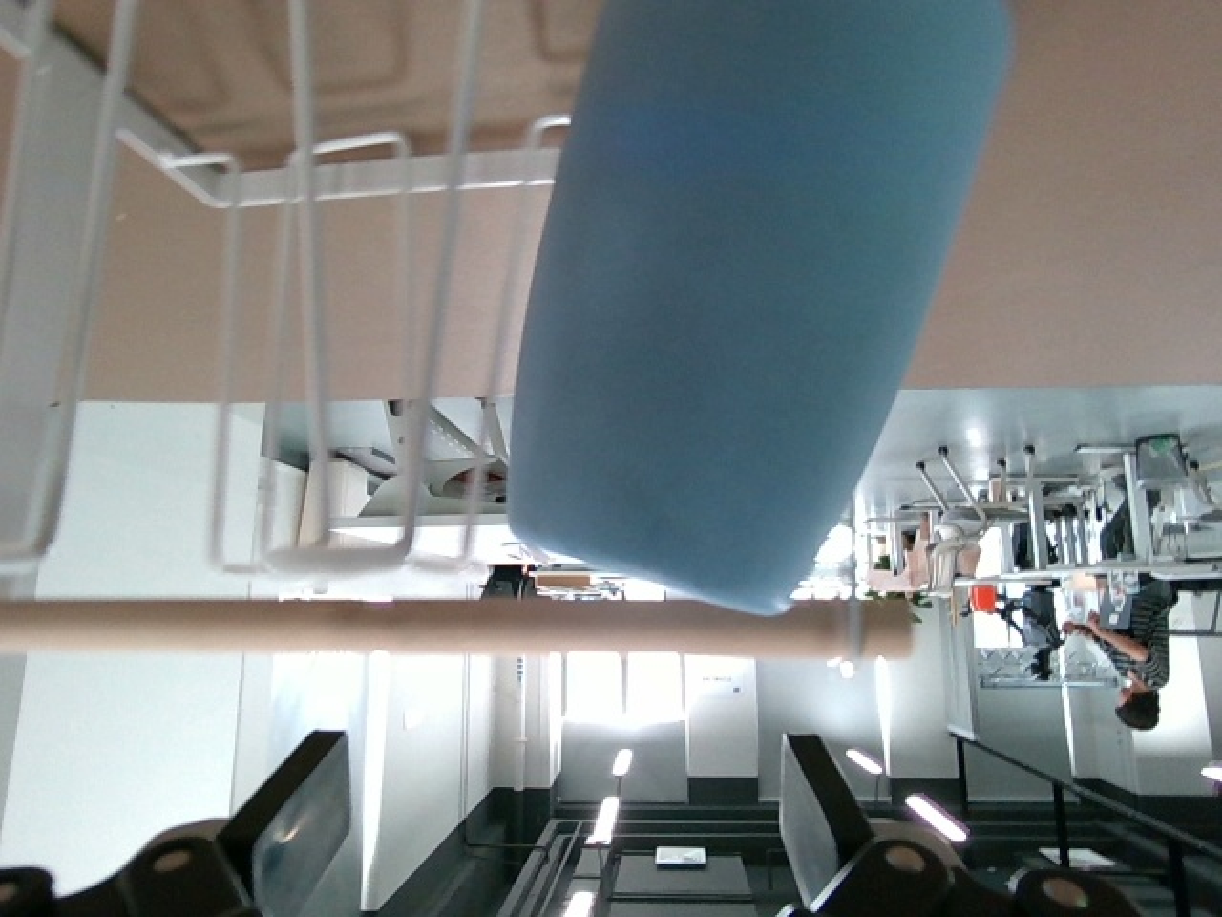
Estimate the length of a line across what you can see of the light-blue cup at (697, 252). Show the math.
Physical size ≈ 9.0 cm
Edges: (550, 207), (923, 321)
Size in pixels = √((923 − 550)² + (321 − 207)²) = 390 px
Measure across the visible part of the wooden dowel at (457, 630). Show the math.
Physical size ≈ 1.3 cm
Edges: (457, 653), (458, 600)
Size in pixels = √((458 − 457)² + (653 − 600)²) = 53 px
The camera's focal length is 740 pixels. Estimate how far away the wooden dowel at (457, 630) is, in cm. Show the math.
Distance from the camera = focal length × physical size / size in pixels = 740 × 1.3 / 53 = 18.2 cm
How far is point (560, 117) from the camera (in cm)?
25.2
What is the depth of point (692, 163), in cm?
15.2
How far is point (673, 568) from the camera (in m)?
0.153
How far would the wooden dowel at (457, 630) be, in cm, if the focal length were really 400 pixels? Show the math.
Distance from the camera = focal length × physical size / size in pixels = 400 × 1.3 / 53 = 9.8 cm
